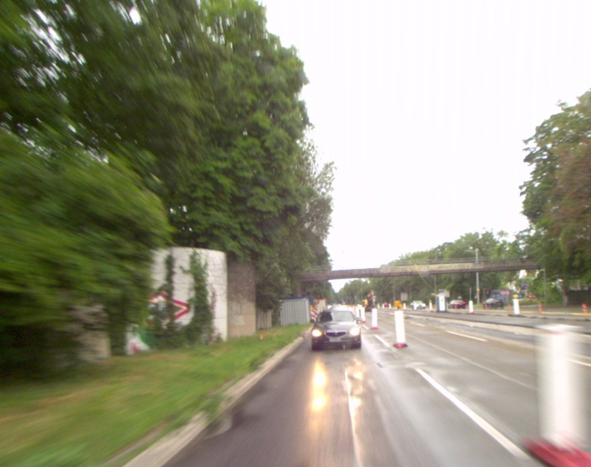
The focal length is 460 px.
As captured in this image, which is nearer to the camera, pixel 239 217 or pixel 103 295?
pixel 103 295

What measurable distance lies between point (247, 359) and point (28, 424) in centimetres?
698

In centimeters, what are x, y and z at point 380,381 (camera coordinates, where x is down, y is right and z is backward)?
(308, 181, -918)

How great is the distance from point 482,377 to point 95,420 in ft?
23.3

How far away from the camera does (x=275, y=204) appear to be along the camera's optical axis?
23639mm

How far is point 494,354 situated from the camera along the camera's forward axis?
1228 cm

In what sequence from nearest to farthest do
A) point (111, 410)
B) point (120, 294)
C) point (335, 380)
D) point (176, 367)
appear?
point (111, 410) < point (120, 294) < point (335, 380) < point (176, 367)

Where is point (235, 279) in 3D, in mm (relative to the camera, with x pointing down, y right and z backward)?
(2540, -3039, -24868)

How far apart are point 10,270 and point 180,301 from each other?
12853 millimetres

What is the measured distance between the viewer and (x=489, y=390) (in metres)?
7.57

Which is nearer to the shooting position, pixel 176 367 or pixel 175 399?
pixel 175 399

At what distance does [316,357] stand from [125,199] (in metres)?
8.28

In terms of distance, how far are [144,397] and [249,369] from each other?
2.91m

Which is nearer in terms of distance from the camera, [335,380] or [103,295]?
[103,295]

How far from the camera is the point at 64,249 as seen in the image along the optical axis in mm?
7452

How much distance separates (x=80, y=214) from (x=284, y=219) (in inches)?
629

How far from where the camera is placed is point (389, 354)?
13.5 meters

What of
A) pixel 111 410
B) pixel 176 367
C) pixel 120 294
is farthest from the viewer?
pixel 176 367

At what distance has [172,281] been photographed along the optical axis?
19559mm

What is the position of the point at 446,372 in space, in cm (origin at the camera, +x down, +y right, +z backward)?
(309, 341, -969)

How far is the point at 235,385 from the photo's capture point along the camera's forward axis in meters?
8.67

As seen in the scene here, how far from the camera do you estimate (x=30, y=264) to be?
7.47m

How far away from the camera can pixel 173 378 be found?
9986 millimetres
